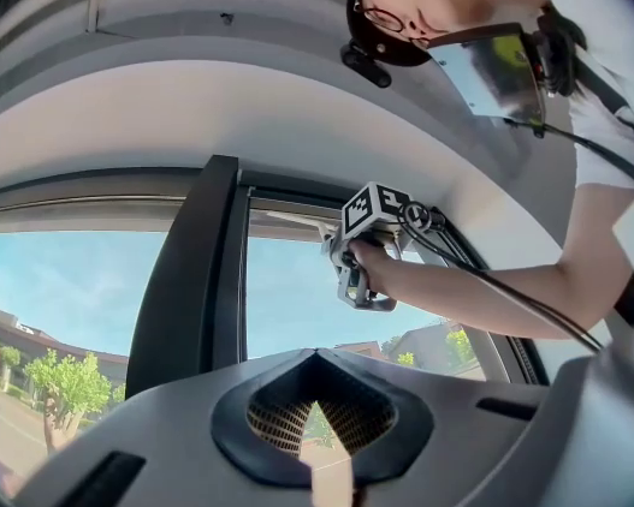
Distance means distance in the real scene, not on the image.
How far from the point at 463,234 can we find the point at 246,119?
887 mm

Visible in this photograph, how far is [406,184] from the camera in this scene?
645 mm

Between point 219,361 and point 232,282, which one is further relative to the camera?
point 232,282

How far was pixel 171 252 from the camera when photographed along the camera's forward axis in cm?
20.5

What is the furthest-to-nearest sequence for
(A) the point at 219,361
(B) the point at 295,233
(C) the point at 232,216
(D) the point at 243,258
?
(B) the point at 295,233 > (C) the point at 232,216 > (D) the point at 243,258 > (A) the point at 219,361

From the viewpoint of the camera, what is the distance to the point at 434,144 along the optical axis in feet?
1.729

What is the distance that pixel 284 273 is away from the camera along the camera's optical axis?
1.554ft

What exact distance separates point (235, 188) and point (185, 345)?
1.162 ft

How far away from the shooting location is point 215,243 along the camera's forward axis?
0.799 feet

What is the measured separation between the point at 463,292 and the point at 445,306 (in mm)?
28

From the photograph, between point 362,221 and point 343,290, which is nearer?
point 362,221

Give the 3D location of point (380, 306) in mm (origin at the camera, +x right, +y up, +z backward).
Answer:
(87, -72, -234)

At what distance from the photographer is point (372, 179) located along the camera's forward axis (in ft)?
1.989

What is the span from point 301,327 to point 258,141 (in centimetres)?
50.0

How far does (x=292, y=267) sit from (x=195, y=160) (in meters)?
0.415

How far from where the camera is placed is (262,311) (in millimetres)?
396

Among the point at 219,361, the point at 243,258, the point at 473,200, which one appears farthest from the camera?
the point at 473,200

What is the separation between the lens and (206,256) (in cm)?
22.2

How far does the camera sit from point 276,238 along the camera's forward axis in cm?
51.8

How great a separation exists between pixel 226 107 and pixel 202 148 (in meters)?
0.128

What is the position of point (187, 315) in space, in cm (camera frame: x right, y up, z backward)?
(-13.9, -6.5, -16.2)

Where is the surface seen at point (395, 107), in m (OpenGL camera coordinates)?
(0.226, 0.426, -0.432)

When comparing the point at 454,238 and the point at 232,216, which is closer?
the point at 232,216
